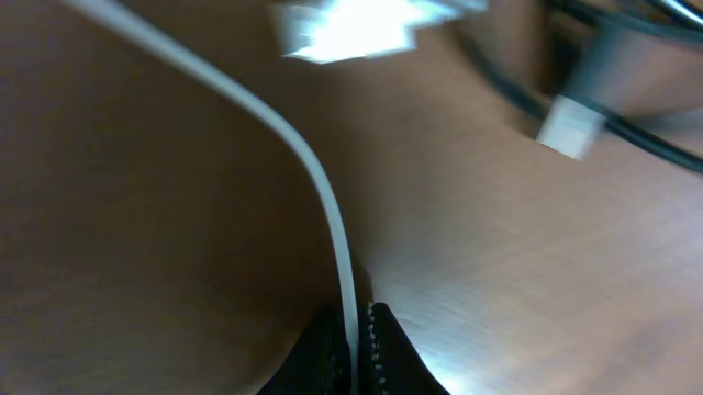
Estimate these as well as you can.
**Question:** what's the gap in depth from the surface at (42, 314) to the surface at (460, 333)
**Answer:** approximately 20 millimeters

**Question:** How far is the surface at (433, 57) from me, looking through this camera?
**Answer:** approximately 95 millimeters

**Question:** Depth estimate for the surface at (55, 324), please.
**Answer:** approximately 84 millimeters

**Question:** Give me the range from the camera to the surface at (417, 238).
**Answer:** approximately 98 millimeters

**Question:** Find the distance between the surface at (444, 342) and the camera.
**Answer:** approximately 103 millimeters

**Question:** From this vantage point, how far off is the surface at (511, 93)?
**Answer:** approximately 100 millimeters

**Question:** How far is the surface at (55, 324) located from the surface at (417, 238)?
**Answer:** approximately 92 millimeters

